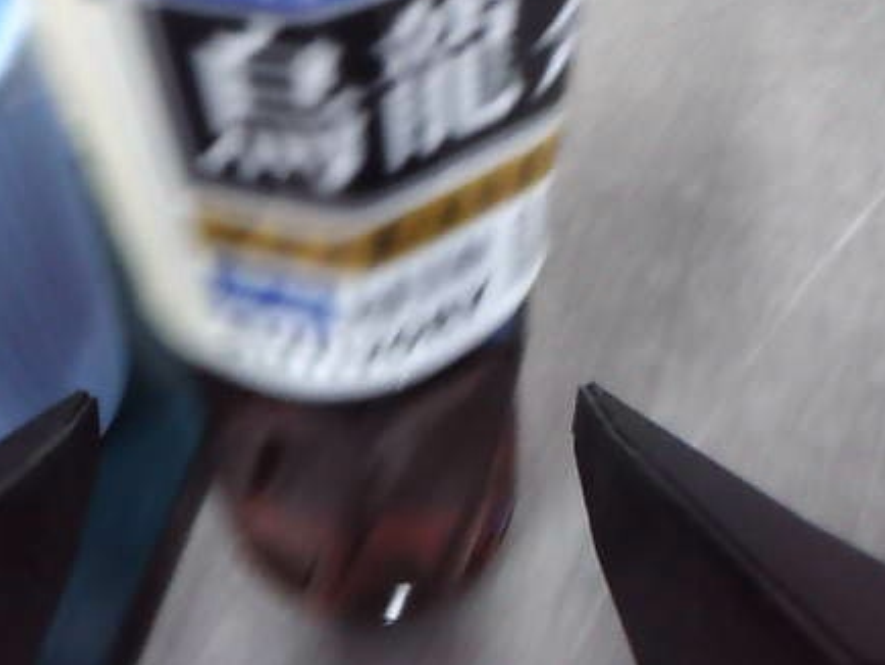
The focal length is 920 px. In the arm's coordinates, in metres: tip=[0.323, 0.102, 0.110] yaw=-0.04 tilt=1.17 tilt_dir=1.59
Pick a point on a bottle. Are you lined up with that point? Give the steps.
Bottle: at (359, 80)
Spot straight below the gripper: (347, 443)
Error right in the image ≈ 0.008 m
Error up in the image ≈ -0.008 m (measured in the arm's xy plane; from this camera angle, the point appears above the landing spot)
Image right, in the arm's axes = (cos(yaw), sin(yaw)) = (cos(-0.04), sin(-0.04)) = (0.999, -0.040)
Image up, in the arm's axes = (-sin(yaw), cos(yaw)) = (0.040, 0.999)
Move = error right * image right + error up * image up = 0.008 * (0.999, -0.040) + (-0.008) * (0.040, 0.999) = (0.008, -0.008) m
Goal = tip + move = (0.323, 0.102) + (0.008, -0.008) = (0.331, 0.094) m
Distance to move = sqrt(0.008^2 + (-0.008)^2) = 0.011 m
Lined up (within 0.02 m)? 0.011 < 0.02, so yes
